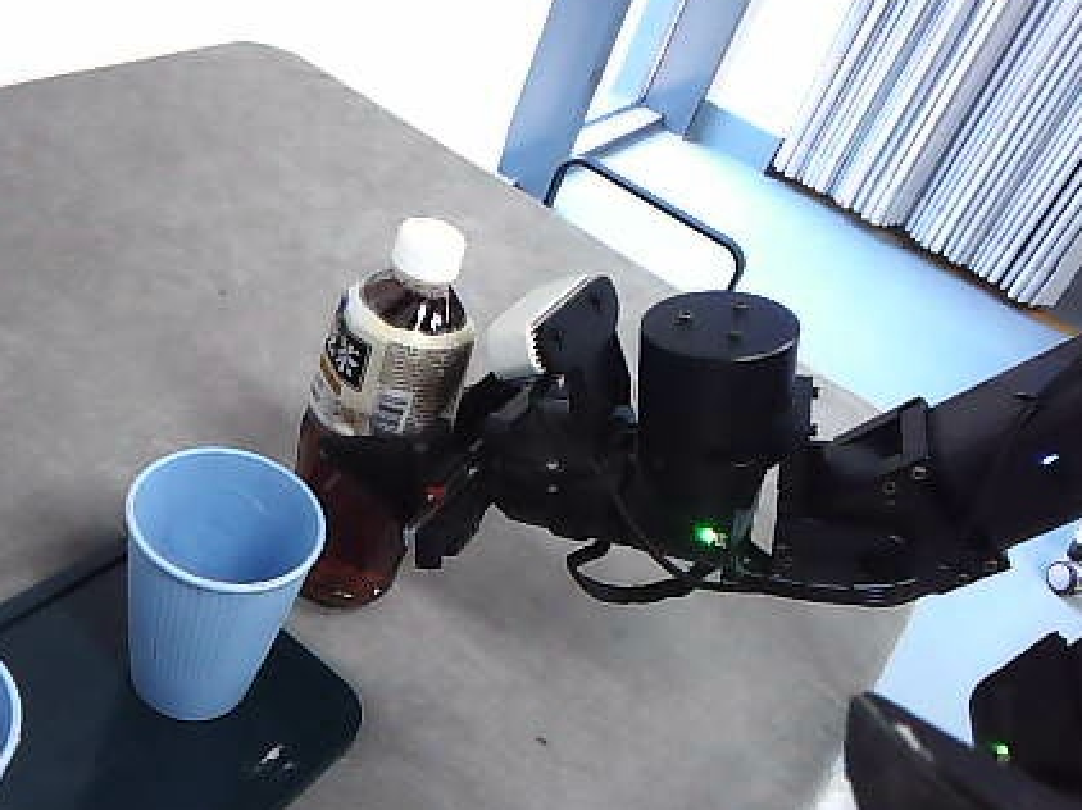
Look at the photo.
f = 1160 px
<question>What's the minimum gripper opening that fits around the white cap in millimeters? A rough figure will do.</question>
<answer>roughly 30 millimetres</answer>
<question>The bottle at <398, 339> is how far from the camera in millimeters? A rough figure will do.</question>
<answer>roughly 517 millimetres</answer>
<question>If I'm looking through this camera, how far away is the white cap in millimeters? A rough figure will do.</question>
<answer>roughly 510 millimetres</answer>
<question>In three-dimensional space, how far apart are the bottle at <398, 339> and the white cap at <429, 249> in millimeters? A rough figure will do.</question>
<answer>roughly 42 millimetres</answer>
